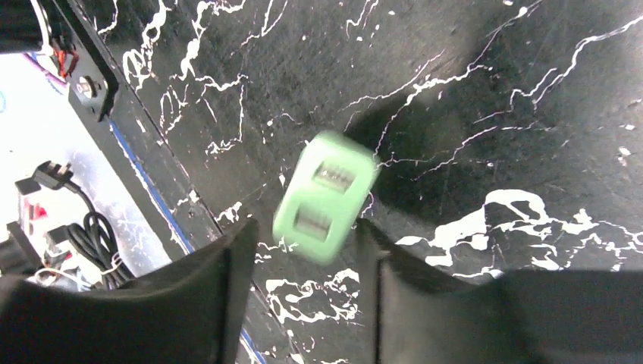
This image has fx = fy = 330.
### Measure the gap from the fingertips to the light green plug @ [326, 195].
2.6 cm

